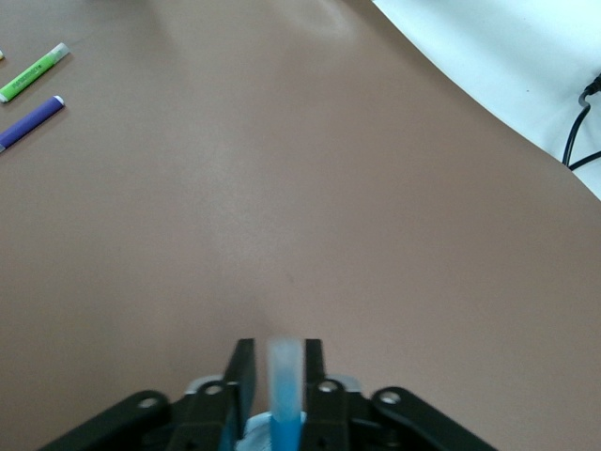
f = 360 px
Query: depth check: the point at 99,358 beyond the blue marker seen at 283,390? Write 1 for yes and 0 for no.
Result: 1
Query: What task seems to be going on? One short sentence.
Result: A gripper seems to be picking up or moving markers.
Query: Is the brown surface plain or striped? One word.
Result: Plain
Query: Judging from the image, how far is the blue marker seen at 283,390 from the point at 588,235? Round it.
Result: 33cm
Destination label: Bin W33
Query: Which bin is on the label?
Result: Bin W33
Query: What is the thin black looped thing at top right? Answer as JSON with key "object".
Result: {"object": "cable"}
